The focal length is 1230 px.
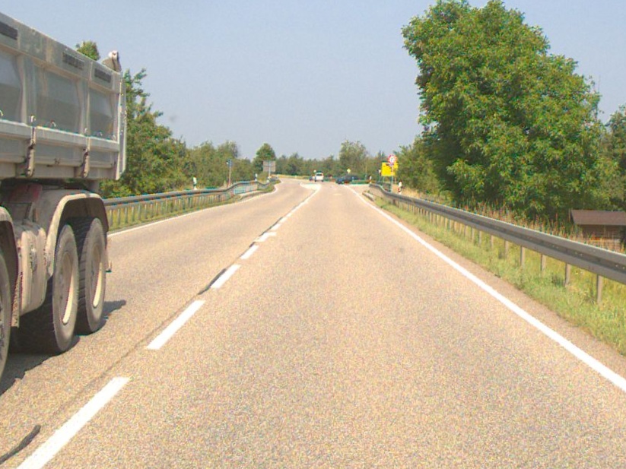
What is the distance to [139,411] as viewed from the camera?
793 cm

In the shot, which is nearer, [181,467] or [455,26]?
[181,467]

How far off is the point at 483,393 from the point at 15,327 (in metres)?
3.36

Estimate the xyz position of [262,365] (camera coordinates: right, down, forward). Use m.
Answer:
(-0.40, 1.01, 10.04)

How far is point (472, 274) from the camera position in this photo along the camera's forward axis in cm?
1920

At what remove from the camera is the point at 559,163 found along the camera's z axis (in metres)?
54.3

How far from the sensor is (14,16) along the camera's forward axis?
845 centimetres

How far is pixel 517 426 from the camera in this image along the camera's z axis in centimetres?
763

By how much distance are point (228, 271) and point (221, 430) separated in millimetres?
11902

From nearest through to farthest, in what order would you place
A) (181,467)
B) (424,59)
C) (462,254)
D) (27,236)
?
(181,467) < (27,236) < (462,254) < (424,59)

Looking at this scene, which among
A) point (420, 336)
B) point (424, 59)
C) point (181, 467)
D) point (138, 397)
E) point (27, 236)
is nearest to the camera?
point (181, 467)

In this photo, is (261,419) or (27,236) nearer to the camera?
(261,419)

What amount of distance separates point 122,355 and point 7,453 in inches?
142

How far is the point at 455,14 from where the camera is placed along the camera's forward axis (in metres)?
56.5

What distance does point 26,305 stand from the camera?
912 cm

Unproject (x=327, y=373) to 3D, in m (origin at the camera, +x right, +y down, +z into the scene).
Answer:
(0.11, 1.02, 9.54)

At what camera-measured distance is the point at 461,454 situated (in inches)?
270

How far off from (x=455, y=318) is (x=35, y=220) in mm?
5332

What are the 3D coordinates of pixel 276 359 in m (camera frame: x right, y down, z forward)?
(-0.30, 0.99, 10.31)

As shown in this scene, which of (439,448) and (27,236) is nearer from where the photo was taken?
(439,448)

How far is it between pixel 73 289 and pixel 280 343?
1.90 m

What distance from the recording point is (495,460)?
669 centimetres

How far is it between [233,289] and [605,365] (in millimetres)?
7199
